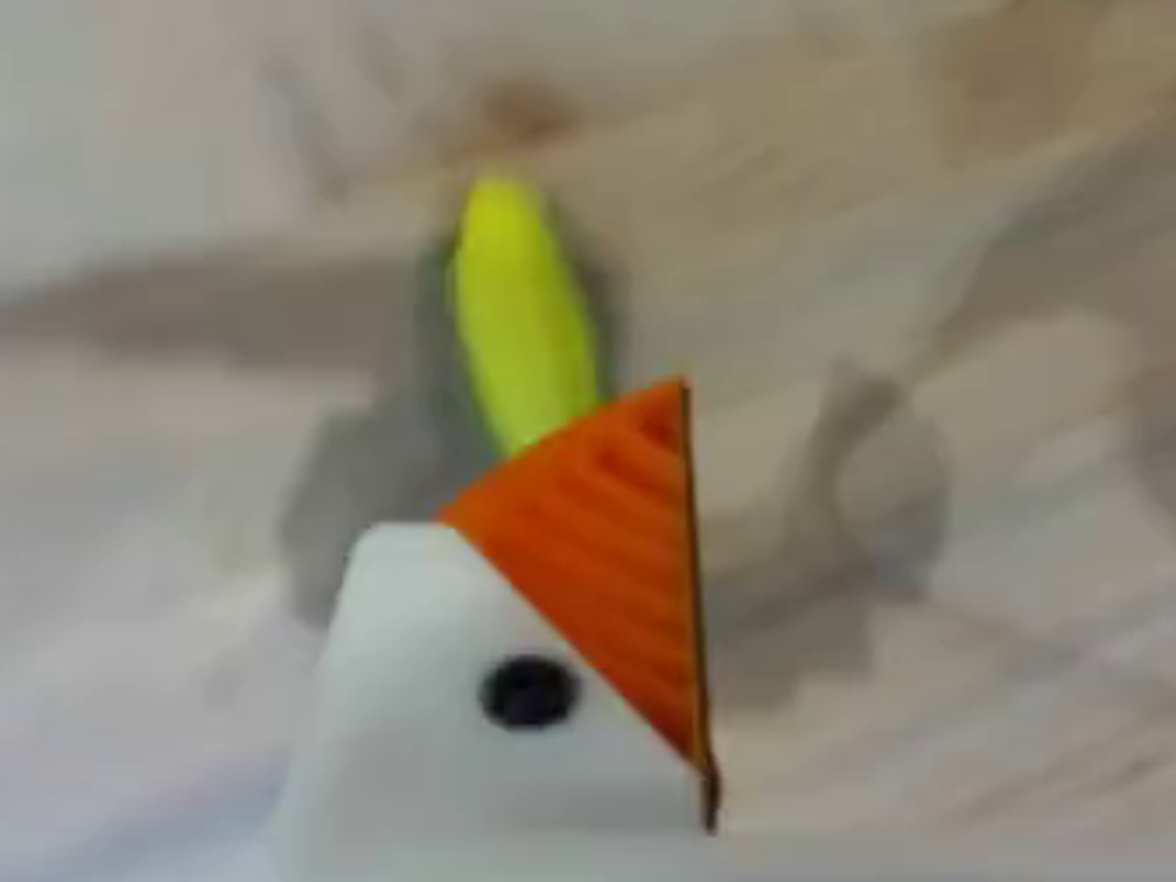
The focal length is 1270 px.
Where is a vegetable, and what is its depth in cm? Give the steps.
Location: (516, 323)
Endpoints: (458, 326), (582, 290)
Span in the image = √((582 - 458)² + (326 - 290)²) = 129 px
Actual span ≈ 3.4 cm
Distance = focal length × actual span / span in the image = 1270 × 3.4 / 129 = 33.5 cm
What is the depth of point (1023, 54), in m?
0.407
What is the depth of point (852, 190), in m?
0.388
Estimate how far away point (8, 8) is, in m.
0.322
